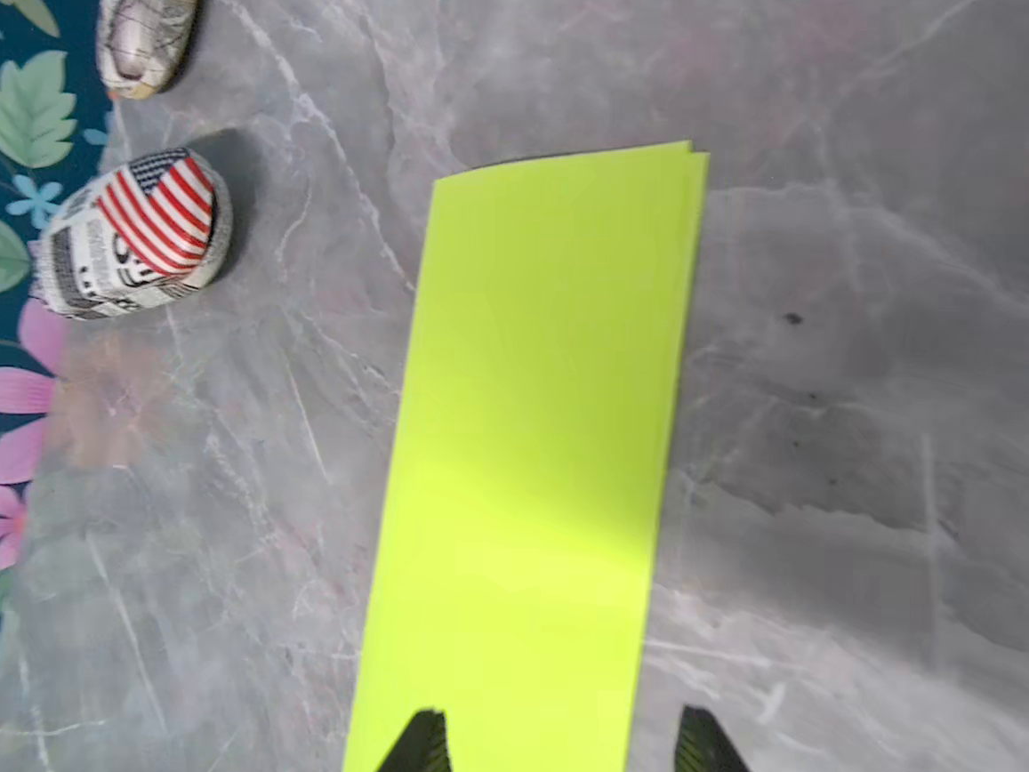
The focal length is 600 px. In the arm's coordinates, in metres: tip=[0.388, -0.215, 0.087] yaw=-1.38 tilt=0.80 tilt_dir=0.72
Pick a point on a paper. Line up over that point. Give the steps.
Paper: at (528, 466)
Spot straight below the gripper: (699, 652)
Offset right in the image ≈ -0.054 m
Offset up in the image ≈ 0.049 m
Image right, in the arm's axes = (cos(yaw), sin(yaw)) = (cos(-1.38), sin(-1.38)) = (0.190, -0.982)
Image up, in the arm's axes = (-sin(yaw), cos(yaw)) = (0.982, 0.190)
Move = offset right × image right + offset up × image up = -0.054 × (0.190, -0.982) + 0.049 × (0.982, 0.190) = (0.038, 0.062) m
New position = tip + move = (0.388, -0.215) + (0.038, 0.062) = (0.426, -0.153) m
Distance to move = √(0.038² + 0.062²) = 0.073 m
Already lined up (within 0.02 m)? 0.073 ≥ 0.02, so no
